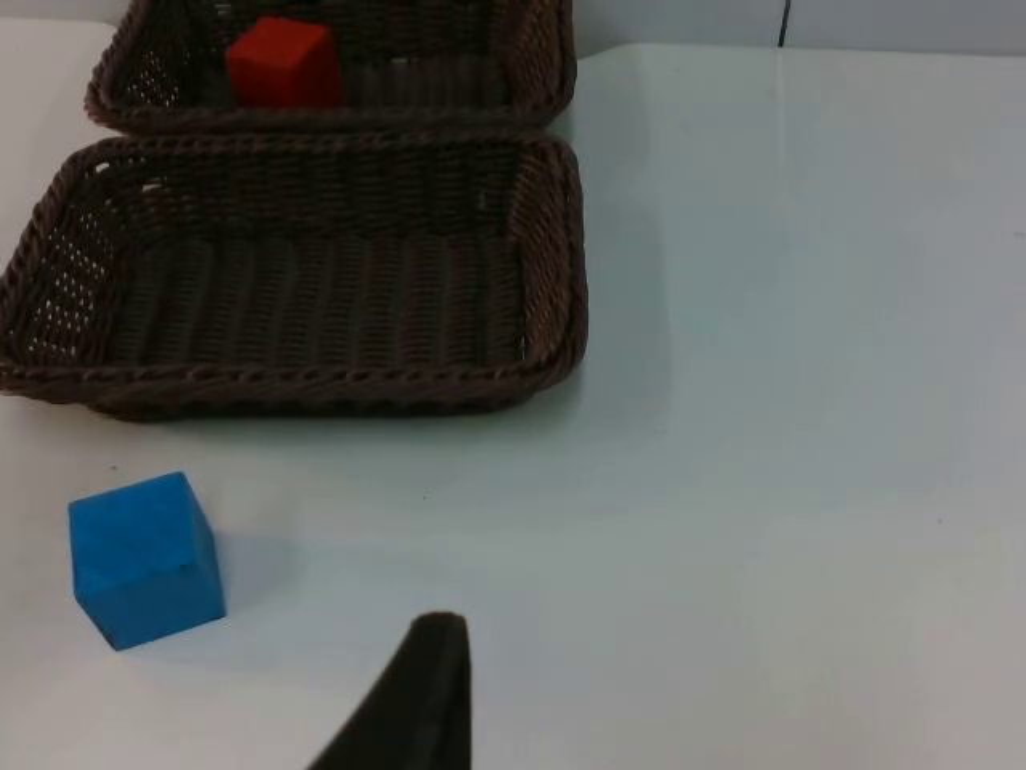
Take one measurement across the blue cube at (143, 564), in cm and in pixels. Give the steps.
Real size ≈ 6.7 cm
Opposite edges: (122, 488), (164, 635)
Apparent size = √((164 − 122)² + (635 − 488)²) = 153 px
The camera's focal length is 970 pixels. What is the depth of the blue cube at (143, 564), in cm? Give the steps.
Depth = focal length × real size / apparent size = 970 × 6.7 / 153 = 42.5 cm
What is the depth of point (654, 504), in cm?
47.1
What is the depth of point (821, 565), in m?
0.45
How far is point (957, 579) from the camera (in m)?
0.44
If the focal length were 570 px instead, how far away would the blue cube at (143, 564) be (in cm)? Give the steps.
Depth = focal length × real size / apparent size = 570 × 6.7 / 153 = 25.0 cm
